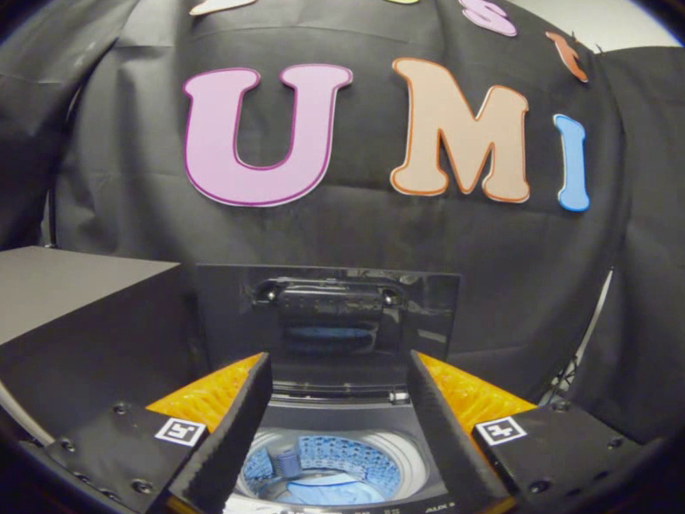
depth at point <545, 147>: 48.1 cm.
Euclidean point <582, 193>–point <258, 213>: 76.0 cm.
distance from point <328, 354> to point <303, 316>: 7.7 cm.
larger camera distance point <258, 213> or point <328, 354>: Point <258, 213>.
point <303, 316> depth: 35.2 cm.
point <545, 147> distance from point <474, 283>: 39.5 cm.
